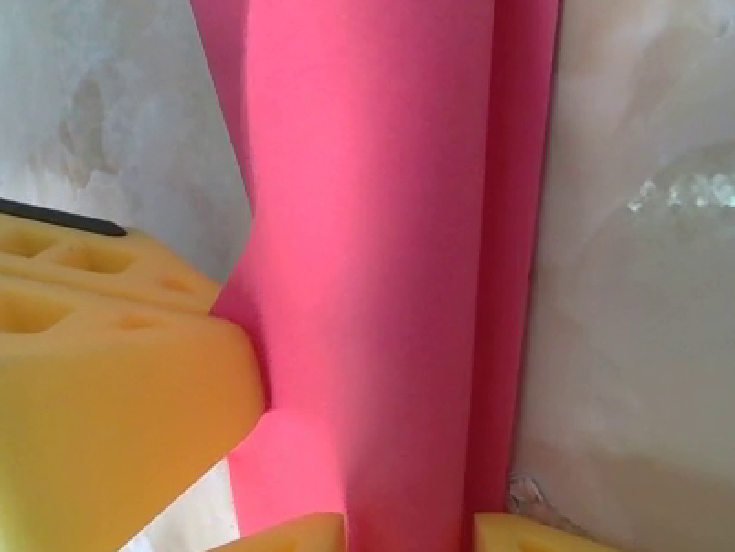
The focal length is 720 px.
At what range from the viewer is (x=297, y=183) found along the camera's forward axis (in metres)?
0.095

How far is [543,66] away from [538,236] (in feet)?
0.064

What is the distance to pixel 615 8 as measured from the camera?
7.3 cm

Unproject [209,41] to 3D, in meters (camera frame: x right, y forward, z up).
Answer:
(-0.030, 0.137, 0.044)

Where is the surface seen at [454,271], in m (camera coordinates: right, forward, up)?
(0.010, 0.084, 0.001)

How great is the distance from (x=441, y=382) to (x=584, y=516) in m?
0.023

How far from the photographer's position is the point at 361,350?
9.1 cm

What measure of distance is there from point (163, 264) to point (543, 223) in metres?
0.068

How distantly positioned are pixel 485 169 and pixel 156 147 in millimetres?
102

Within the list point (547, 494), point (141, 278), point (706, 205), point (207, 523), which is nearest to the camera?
point (706, 205)

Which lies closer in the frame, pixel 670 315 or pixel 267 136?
pixel 670 315

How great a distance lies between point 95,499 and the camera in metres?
0.083

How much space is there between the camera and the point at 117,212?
7.37 inches

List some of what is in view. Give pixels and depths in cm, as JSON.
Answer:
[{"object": "paper", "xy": [388, 194], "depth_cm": 8.4}]

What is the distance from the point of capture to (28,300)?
101 millimetres

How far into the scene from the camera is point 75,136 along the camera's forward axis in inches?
8.02

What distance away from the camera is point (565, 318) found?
0.272 ft

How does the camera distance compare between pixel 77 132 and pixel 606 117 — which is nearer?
pixel 606 117
